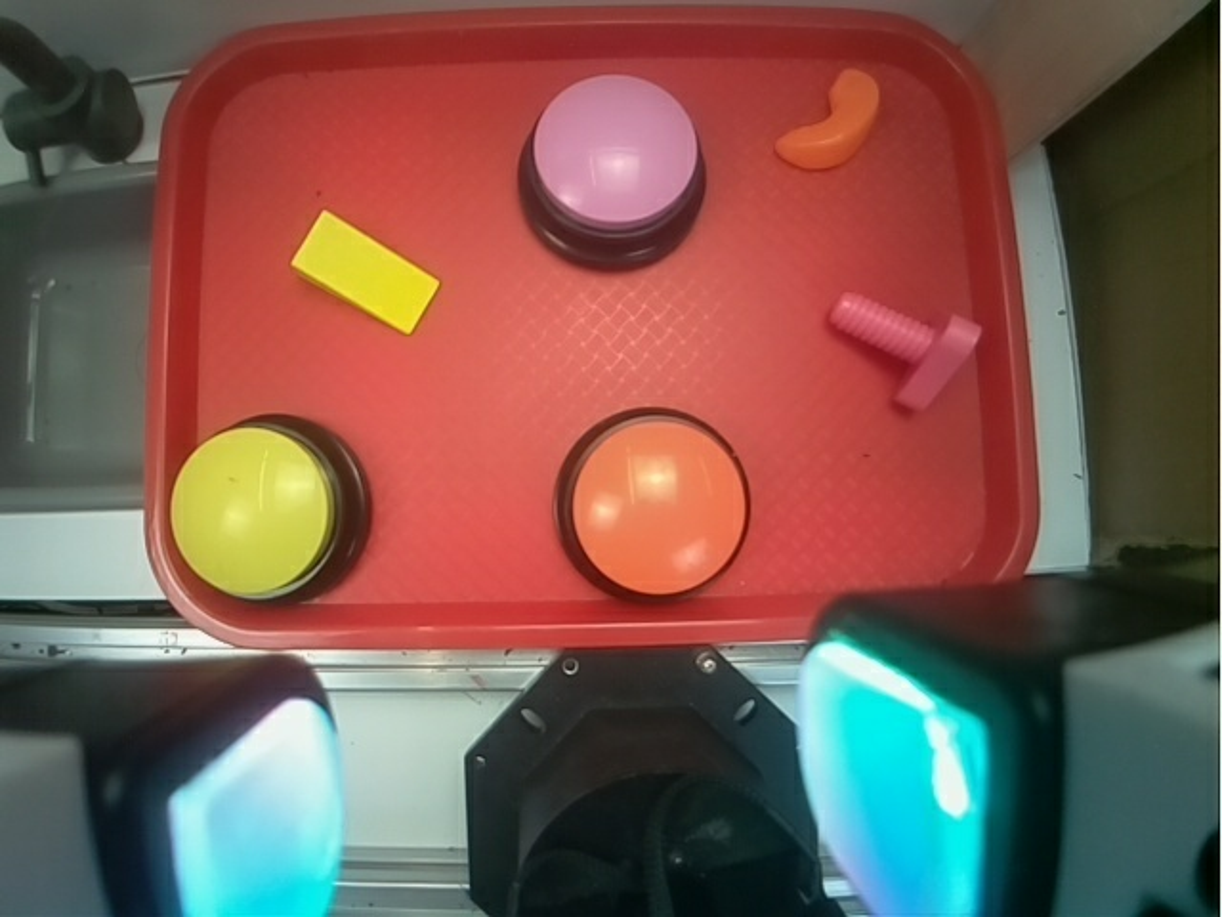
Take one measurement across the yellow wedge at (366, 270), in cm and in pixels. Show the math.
Actual size ~ 3.2 cm
Edge pixels: (348, 302), (382, 245)
Size in the image = sqrt((382 - 348)**2 + (302 - 245)**2) = 66 px
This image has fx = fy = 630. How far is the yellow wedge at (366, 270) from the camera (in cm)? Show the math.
Depth = focal length * actual size / size in the image = 630 * 3.2 / 66 = 30.5 cm
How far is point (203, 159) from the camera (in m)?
0.31
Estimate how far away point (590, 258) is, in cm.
29.8
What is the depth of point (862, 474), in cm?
29.9
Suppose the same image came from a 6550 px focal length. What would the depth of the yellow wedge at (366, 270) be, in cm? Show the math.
Depth = focal length * actual size / size in the image = 6550 * 3.2 / 66 = 317.6 cm
